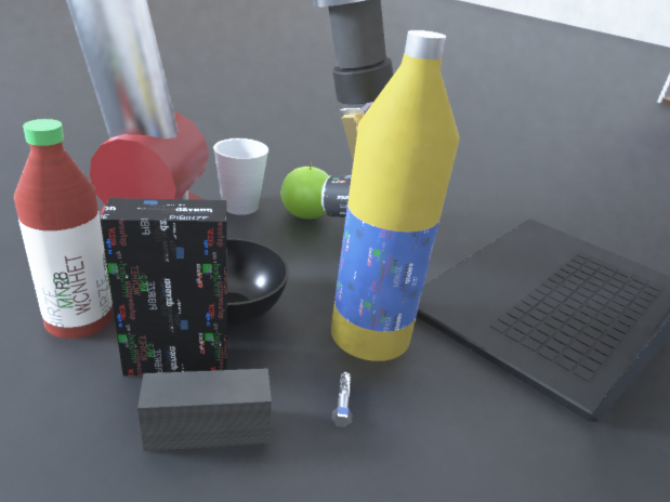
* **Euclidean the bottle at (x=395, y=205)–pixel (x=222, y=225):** 14.8 centimeters
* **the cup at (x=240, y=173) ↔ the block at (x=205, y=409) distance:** 40.8 centimeters
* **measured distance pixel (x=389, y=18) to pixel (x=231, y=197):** 224.9 centimeters
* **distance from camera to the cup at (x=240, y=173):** 74.5 centimeters
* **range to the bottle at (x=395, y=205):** 45.8 centimeters
